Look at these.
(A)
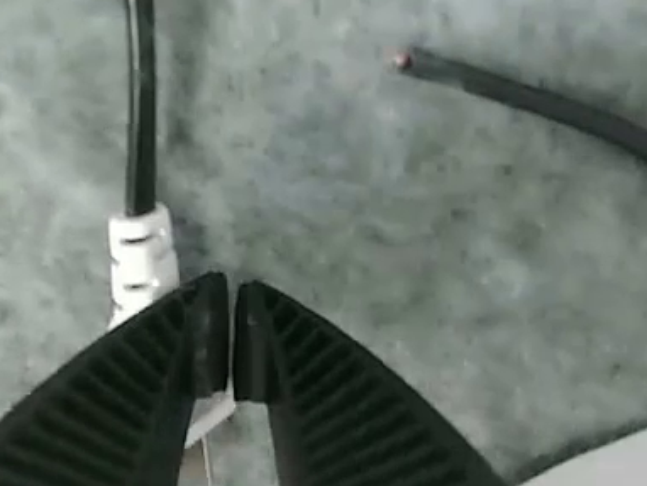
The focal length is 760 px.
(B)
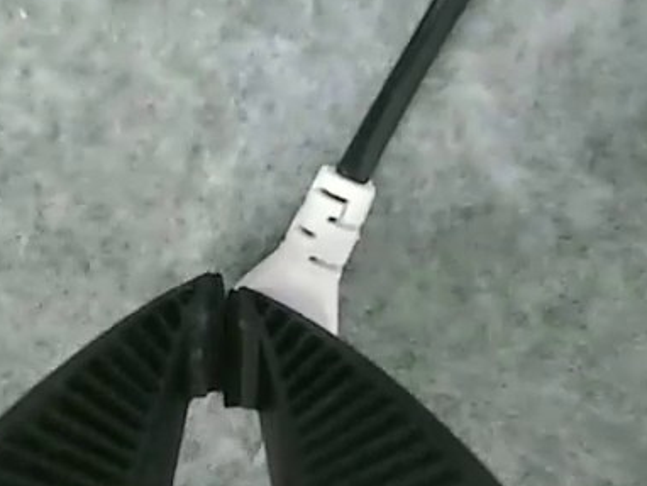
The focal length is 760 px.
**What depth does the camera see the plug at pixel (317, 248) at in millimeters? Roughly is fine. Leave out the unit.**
125

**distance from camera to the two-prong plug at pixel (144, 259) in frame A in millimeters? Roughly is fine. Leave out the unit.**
119

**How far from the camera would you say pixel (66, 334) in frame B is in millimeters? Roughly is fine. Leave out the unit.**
132

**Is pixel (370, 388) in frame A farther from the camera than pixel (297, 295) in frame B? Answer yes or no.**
No.

